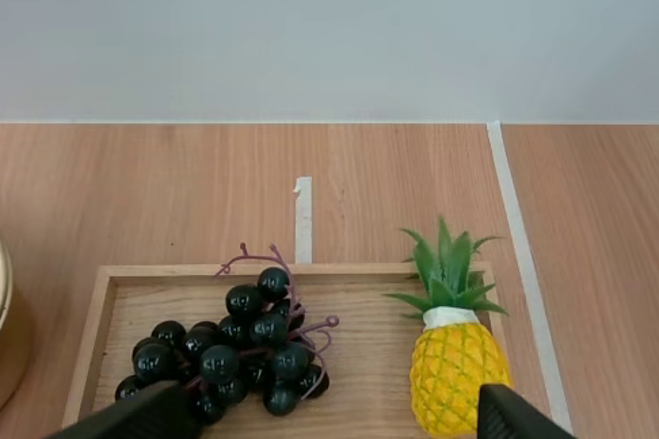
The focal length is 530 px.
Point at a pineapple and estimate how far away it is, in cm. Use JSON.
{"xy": [458, 358], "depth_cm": 28.4}
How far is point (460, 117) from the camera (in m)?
0.452
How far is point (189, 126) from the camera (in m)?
0.432
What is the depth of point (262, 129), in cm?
43.6
